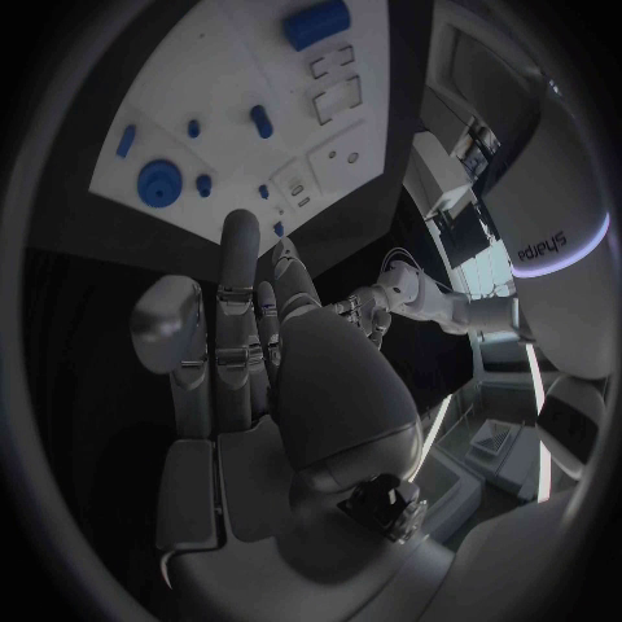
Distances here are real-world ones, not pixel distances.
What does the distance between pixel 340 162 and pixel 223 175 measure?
0.660ft

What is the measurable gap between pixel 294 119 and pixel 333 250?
1.545 feet

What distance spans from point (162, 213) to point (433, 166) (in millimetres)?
1766

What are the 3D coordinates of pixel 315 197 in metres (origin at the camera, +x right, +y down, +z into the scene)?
(0.019, -0.189, 0.336)

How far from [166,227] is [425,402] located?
1.570m

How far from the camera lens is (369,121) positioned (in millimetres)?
208

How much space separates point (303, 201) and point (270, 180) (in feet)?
0.293

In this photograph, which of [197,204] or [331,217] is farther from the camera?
[331,217]

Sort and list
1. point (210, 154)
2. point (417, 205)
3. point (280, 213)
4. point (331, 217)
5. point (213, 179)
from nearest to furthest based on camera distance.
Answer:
point (210, 154)
point (213, 179)
point (280, 213)
point (331, 217)
point (417, 205)

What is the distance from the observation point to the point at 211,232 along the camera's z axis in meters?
0.288

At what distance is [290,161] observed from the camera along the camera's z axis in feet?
0.776

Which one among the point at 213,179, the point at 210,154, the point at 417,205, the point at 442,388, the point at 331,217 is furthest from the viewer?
the point at 417,205

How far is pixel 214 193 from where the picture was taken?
22.2 cm

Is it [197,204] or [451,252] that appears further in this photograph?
[451,252]

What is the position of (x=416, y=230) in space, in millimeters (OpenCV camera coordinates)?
(926, -540, 1237)

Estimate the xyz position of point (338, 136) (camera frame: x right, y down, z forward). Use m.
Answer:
(0.051, -0.220, 0.221)

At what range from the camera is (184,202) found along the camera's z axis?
204 millimetres

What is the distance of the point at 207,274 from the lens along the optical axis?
392 mm

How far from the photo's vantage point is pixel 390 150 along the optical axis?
11.20 inches

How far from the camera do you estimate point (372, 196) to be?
41.7 centimetres

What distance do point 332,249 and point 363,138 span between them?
1.282 ft

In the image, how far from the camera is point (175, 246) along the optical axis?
26.4 cm

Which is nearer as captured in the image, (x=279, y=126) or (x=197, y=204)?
(x=279, y=126)
